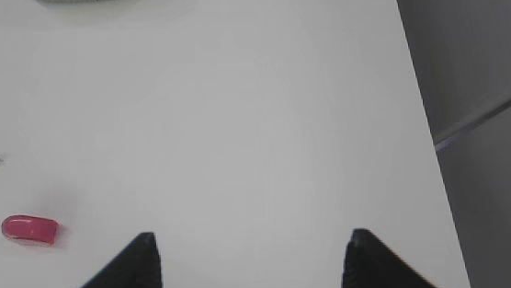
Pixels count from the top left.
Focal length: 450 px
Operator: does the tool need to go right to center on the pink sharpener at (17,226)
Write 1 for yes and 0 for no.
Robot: 0
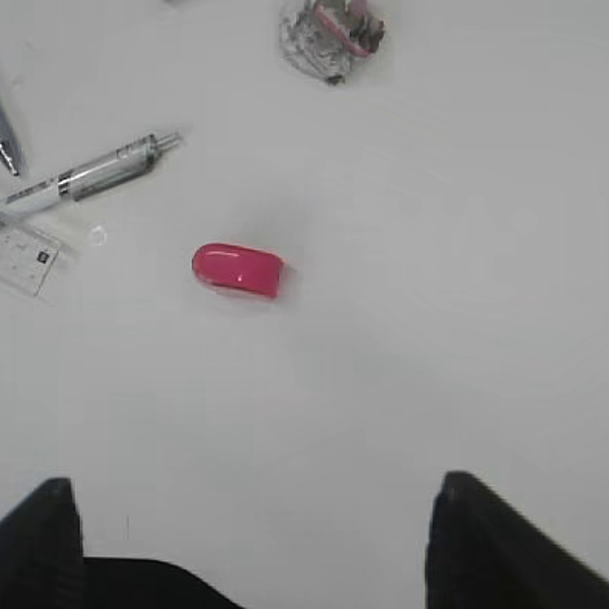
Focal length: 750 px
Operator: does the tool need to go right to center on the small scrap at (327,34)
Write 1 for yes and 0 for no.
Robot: 1
